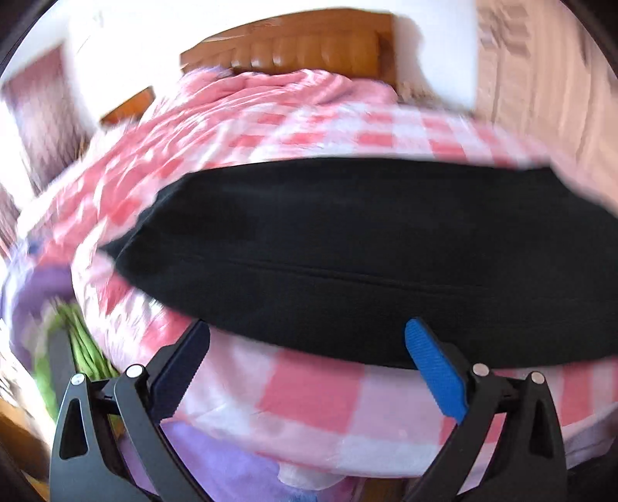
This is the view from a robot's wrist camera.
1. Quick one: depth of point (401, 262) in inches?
6.5
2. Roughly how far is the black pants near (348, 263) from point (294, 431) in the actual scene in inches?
4.7
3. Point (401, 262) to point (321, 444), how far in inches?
5.3
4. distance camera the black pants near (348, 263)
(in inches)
6.8
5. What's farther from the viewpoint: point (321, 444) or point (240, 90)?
point (240, 90)
